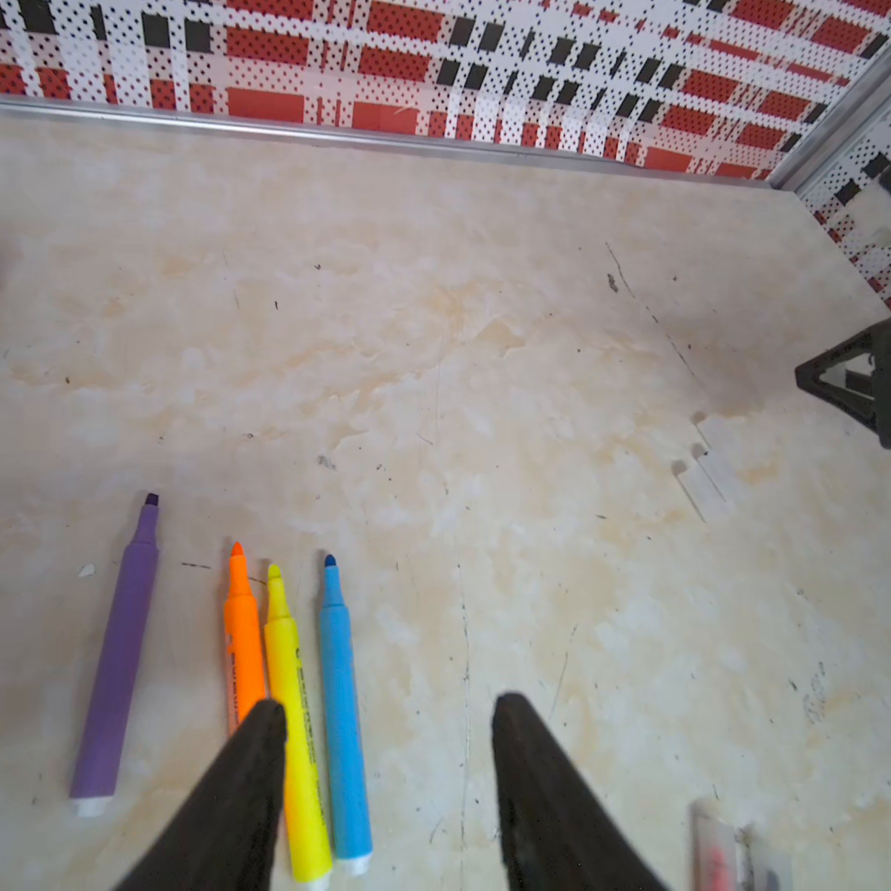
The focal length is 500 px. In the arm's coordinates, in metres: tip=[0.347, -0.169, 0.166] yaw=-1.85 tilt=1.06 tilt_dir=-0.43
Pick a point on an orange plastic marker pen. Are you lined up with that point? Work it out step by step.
Orange plastic marker pen: pixel (243, 614)
Where the gripper would land if it went straight down: (303, 758)
Offset right in the picture ≈ -0.033 m
Offset up in the picture ≈ 0.053 m
Picture right, in the arm's axes = (cos(yaw), sin(yaw)) = (cos(-1.85), sin(-1.85)) = (-0.276, -0.961)
Picture up, in the arm's axes = (-sin(yaw), cos(yaw)) = (0.961, -0.276)
Move = offset right × picture right + offset up × picture up = -0.033 × (-0.276, -0.961) + 0.053 × (0.961, -0.276) = (0.060, 0.017) m
Target = tip + move = (0.347, -0.169) + (0.060, 0.017) = (0.407, -0.152) m
Length of the move = √(0.060² + 0.017²) = 0.062 m
Lined up (within 0.02 m)? 0.062 ≥ 0.02, so no
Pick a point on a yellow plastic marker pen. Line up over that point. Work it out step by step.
Yellow plastic marker pen: pixel (307, 833)
Where the gripper would land if it went straight down: (303, 758)
Offset right in the picture ≈ 0.004 m
Offset up in the picture ≈ -0.024 m
Picture right, in the arm's axes = (cos(yaw), sin(yaw)) = (cos(-1.85), sin(-1.85)) = (-0.276, -0.961)
Picture up, in the arm's axes = (-sin(yaw), cos(yaw)) = (0.961, -0.276)
Move = offset right × picture right + offset up × picture up = 0.004 × (-0.276, -0.961) + (-0.024) × (0.961, -0.276) = (-0.024, 0.003) m
Target = tip + move = (0.347, -0.169) + (-0.024, 0.003) = (0.323, -0.166) m
Length of the move = √((-0.024)² + 0.003²) = 0.024 m
Already lined up (within 0.02 m)? 0.024 ≥ 0.02, so no
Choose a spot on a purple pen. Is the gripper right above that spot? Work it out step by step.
Purple pen: pixel (105, 731)
Where the gripper would land if it went straight down: (303, 758)
Offset right in the picture ≈ -0.078 m
Offset up in the picture ≈ 0.008 m
Picture right, in the arm's axes = (cos(yaw), sin(yaw)) = (cos(-1.85), sin(-1.85)) = (-0.276, -0.961)
Picture up, in the arm's axes = (-sin(yaw), cos(yaw)) = (0.961, -0.276)
Move = offset right × picture right + offset up × picture up = -0.078 × (-0.276, -0.961) + 0.008 × (0.961, -0.276) = (0.029, 0.073) m
Target = tip + move = (0.347, -0.169) + (0.029, 0.073) = (0.376, -0.096) m
Length of the move = √(0.029² + 0.073²) = 0.079 m
Lined up (within 0.02 m)? 0.079 ≥ 0.02, so no
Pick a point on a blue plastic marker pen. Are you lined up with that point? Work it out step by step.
Blue plastic marker pen: pixel (337, 654)
Where the gripper would land if it went straight down: (303, 758)
Offset right in the picture ≈ 0.012 m
Offset up in the picture ≈ 0.039 m
Picture right, in the arm's axes = (cos(yaw), sin(yaw)) = (cos(-1.85), sin(-1.85)) = (-0.276, -0.961)
Picture up, in the arm's axes = (-sin(yaw), cos(yaw)) = (0.961, -0.276)
Move = offset right × picture right + offset up × picture up = 0.012 × (-0.276, -0.961) + 0.039 × (0.961, -0.276) = (0.034, -0.022) m
Target = tip + move = (0.347, -0.169) + (0.034, -0.022) = (0.381, -0.191) m
Length of the move = √(0.034² + (-0.022)²) = 0.040 m
Lined up (within 0.02 m)? 0.040 ≥ 0.02, so no
